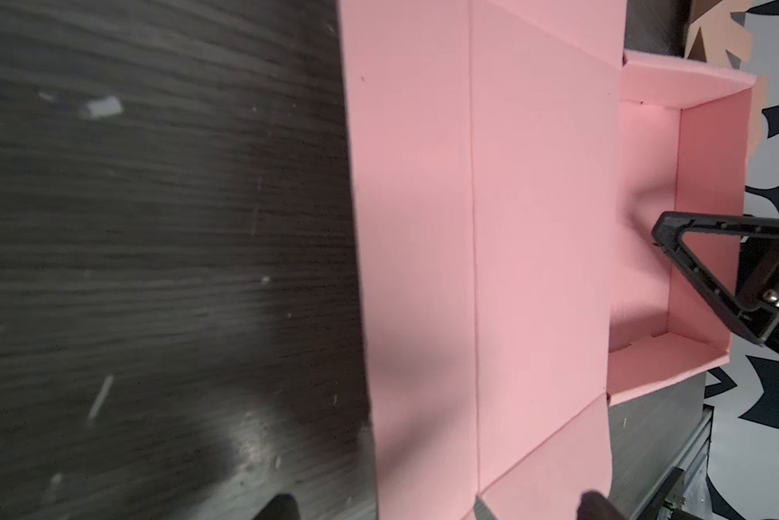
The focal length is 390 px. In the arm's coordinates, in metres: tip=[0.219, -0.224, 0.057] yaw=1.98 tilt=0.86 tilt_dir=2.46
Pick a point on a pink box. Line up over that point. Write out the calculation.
Pink box: at (530, 217)
Where the gripper would land: (394, 495)
Error right in the picture ≈ 0.060 m
Error up in the picture ≈ 0.071 m
Picture right, in the arm's axes = (cos(yaw), sin(yaw)) = (cos(1.98), sin(1.98)) = (-0.398, 0.917)
Picture up, in the arm's axes = (-sin(yaw), cos(yaw)) = (-0.917, -0.398)
Move = error right · picture right + error up · picture up = 0.060 · (-0.398, 0.917) + 0.071 · (-0.917, -0.398) = (-0.089, 0.027) m
Target = tip + move = (0.219, -0.224) + (-0.089, 0.027) = (0.130, -0.197) m
Length of the move = √((-0.089)² + 0.027²) = 0.093 m
Already lined up (within 0.02 m)? 0.093 ≥ 0.02, so no
